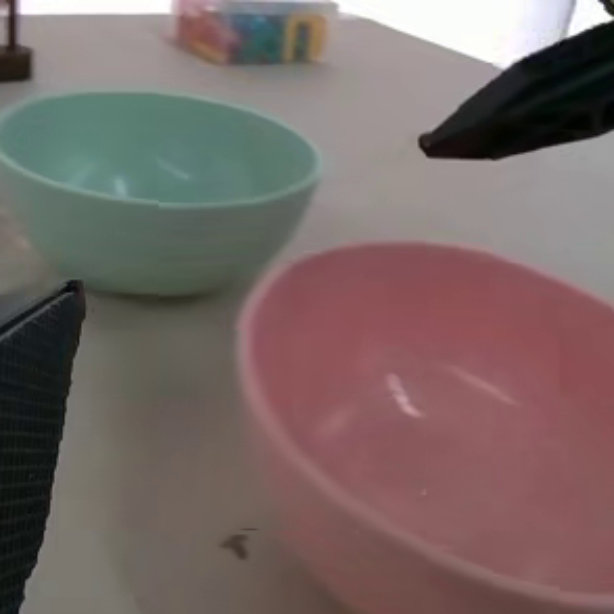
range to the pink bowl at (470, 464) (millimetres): 251
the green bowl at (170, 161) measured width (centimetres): 11
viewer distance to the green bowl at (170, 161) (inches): 16
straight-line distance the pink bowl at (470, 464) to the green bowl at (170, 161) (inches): 8
